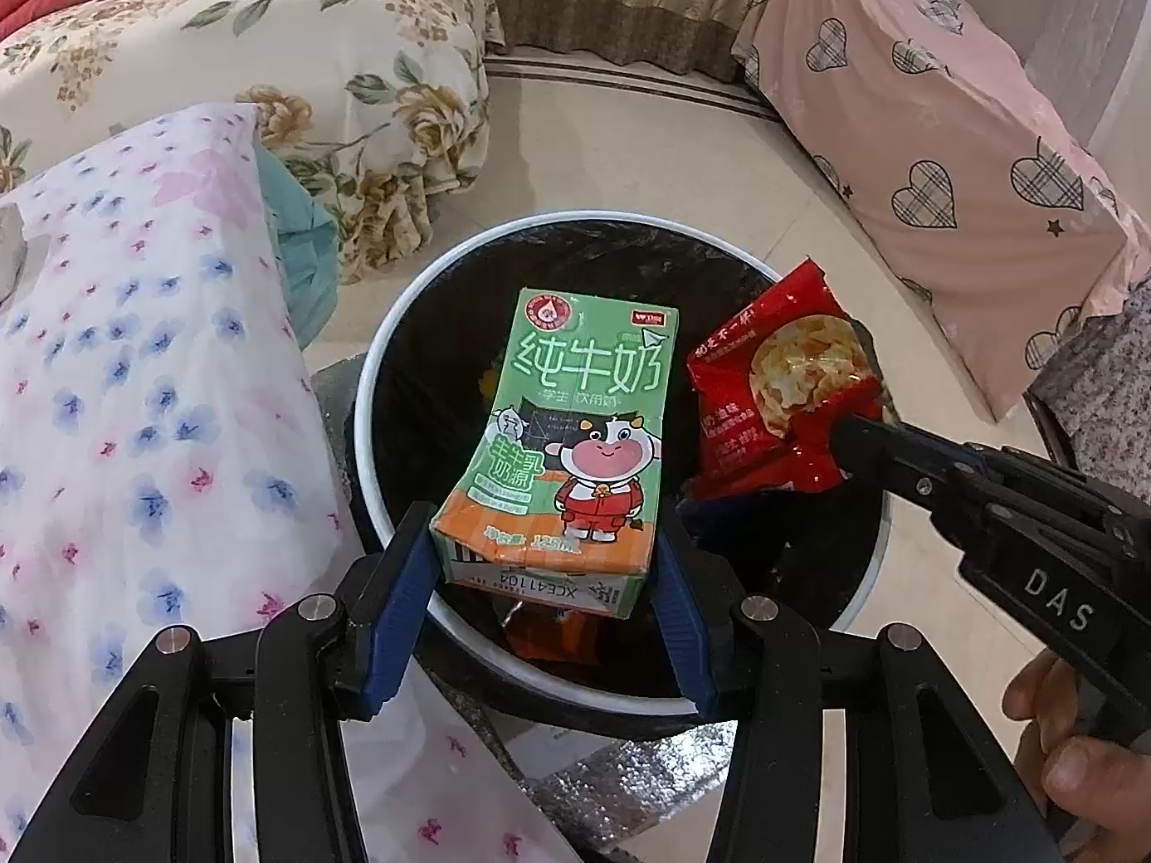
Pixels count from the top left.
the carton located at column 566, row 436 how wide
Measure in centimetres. roughly 4.2 centimetres
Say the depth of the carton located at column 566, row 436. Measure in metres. Its depth is about 0.119 metres.
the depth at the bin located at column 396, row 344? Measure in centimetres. I'd say 17.6 centimetres.
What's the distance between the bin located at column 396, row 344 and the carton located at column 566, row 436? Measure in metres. About 0.084 metres.
